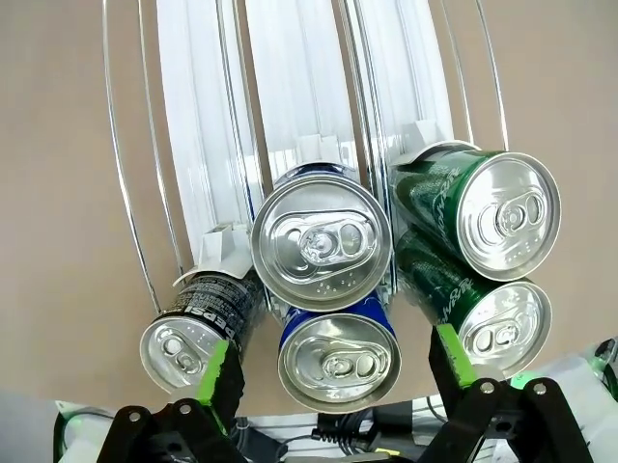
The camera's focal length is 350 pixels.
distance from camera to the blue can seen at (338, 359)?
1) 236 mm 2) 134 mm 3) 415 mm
2
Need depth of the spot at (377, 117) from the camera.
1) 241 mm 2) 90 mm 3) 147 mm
1
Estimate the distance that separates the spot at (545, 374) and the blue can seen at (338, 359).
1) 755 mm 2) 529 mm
2
